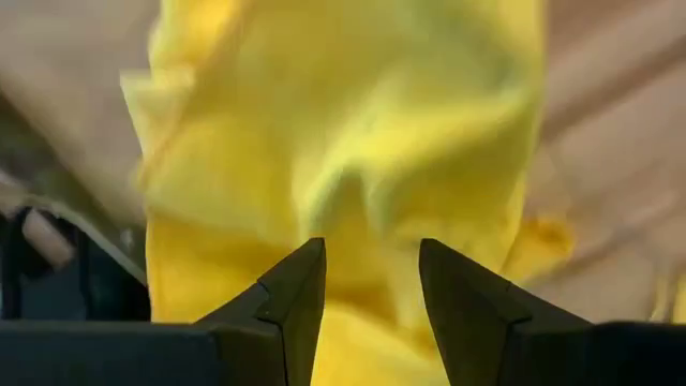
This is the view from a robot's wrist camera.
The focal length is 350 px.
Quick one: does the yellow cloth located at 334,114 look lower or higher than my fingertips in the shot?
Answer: higher
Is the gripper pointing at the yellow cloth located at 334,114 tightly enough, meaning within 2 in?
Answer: yes
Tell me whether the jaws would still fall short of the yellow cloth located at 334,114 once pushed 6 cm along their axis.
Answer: yes
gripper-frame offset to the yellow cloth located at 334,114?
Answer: 0.7 in to the left, then 1.2 in up, then 4.6 in forward
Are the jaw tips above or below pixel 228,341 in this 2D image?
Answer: above
